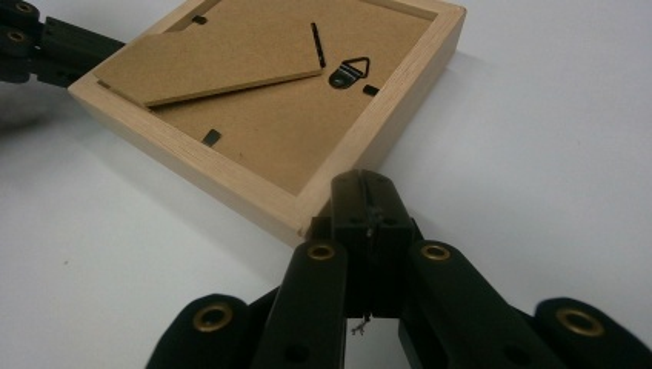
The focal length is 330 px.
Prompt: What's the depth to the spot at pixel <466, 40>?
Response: 17.3cm

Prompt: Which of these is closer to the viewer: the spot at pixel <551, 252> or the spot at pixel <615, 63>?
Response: the spot at pixel <551, 252>

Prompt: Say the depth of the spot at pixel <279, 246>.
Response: 12.4cm

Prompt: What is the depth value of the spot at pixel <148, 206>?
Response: 13.9cm

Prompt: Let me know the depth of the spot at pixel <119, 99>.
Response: 13.1cm

